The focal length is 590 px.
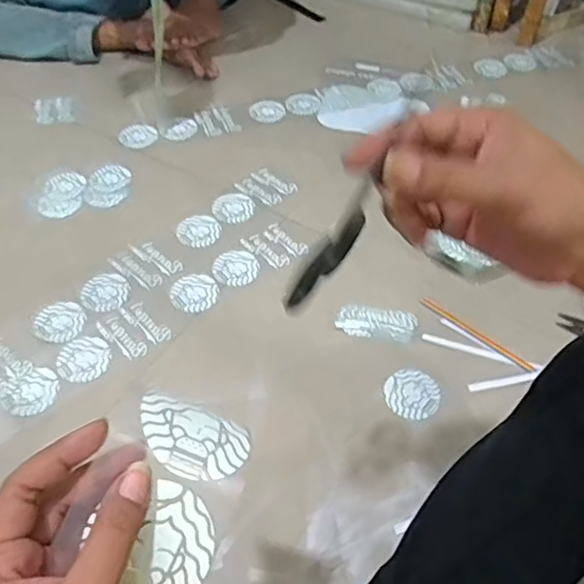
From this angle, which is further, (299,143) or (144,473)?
(299,143)

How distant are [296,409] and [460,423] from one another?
7.68 inches

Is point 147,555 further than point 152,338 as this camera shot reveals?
No

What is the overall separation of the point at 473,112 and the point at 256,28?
1.06 metres

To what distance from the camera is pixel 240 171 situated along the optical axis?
1.00 m

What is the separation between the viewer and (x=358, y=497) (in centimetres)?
65.1

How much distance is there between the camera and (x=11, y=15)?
1153 millimetres

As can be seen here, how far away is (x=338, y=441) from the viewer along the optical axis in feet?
2.28

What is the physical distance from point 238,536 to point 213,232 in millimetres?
451

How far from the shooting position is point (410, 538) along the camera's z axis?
500 mm

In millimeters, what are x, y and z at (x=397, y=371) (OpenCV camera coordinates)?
(134, 100, 752)

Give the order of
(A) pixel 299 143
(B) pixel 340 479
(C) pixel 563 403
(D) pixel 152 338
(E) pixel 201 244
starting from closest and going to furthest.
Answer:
1. (C) pixel 563 403
2. (B) pixel 340 479
3. (D) pixel 152 338
4. (E) pixel 201 244
5. (A) pixel 299 143

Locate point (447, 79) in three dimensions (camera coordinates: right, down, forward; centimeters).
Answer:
(30.6, -41.9, 116.5)

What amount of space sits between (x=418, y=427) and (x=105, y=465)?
0.47 metres

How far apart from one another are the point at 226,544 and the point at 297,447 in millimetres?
134

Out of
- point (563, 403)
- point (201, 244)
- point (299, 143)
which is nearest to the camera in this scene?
point (563, 403)

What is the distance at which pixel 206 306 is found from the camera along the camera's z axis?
0.81m

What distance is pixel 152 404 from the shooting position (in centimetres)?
33.8

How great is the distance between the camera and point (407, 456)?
0.68 m

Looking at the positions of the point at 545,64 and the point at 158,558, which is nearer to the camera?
the point at 158,558

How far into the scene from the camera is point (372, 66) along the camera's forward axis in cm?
118.0

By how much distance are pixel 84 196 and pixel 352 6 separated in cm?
79.2

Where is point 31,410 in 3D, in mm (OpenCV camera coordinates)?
(-314, 143, 714)
